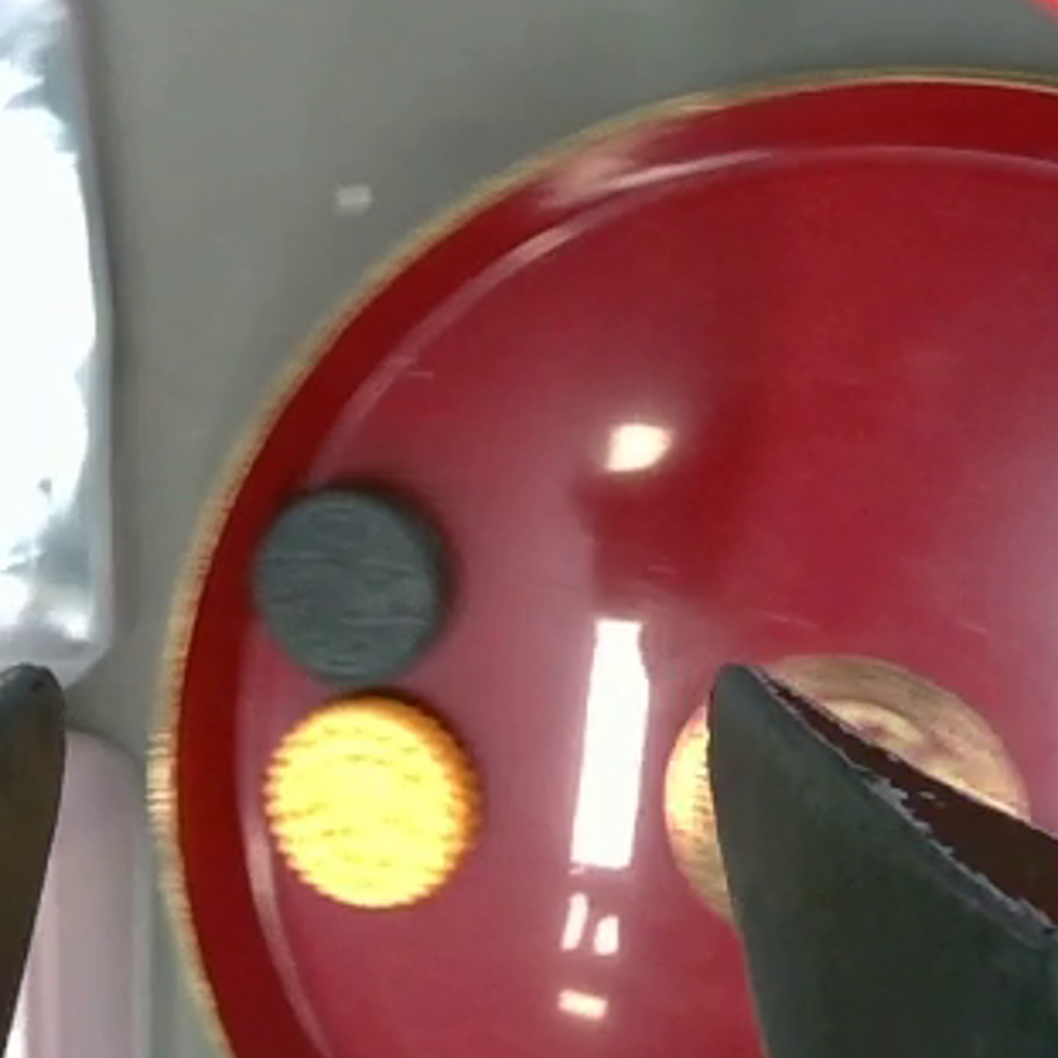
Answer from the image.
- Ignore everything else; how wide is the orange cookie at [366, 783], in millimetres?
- 50 millimetres
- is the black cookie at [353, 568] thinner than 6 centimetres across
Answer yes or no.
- yes
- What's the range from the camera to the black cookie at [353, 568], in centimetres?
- 29.8 centimetres
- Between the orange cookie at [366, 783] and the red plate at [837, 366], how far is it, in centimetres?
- 13.7 centimetres
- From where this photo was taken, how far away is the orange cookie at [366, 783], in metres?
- 0.305 metres
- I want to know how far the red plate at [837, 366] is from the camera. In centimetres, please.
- 27.5 centimetres
